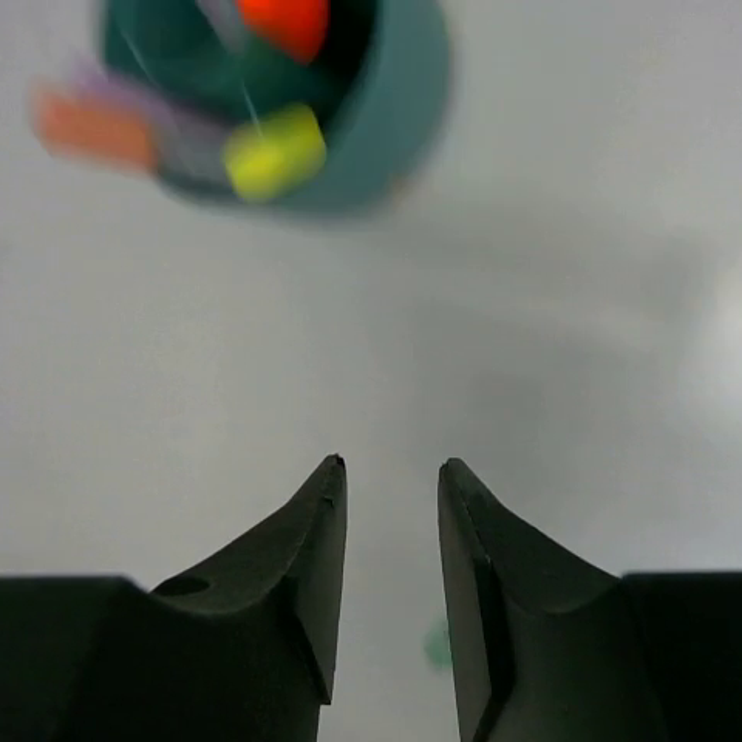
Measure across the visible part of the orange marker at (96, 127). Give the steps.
Real span ≈ 2.5 cm
Endpoints: (89, 158), (103, 103)
Apparent span = sqrt((103 - 89)^2 + (158 - 103)^2) = 57 px
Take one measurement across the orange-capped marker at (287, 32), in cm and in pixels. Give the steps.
Real span ≈ 2.7 cm
Endpoints: (254, 32), (326, 32)
Apparent span = 326 - 254 = 72 px
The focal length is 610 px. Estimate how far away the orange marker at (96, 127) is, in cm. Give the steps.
Depth = focal length * real span / apparent span = 610 * 2.5 / 57 = 26.8 cm
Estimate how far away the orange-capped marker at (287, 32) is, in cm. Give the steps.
Depth = focal length * real span / apparent span = 610 * 2.7 / 72 = 22.9 cm
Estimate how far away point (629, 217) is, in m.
0.287
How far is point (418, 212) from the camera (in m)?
0.328
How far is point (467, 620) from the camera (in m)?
0.089
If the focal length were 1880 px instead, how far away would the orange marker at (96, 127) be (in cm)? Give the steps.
Depth = focal length * real span / apparent span = 1880 * 2.5 / 57 = 82.5 cm
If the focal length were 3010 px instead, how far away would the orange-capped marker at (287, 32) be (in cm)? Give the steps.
Depth = focal length * real span / apparent span = 3010 * 2.7 / 72 = 112.9 cm
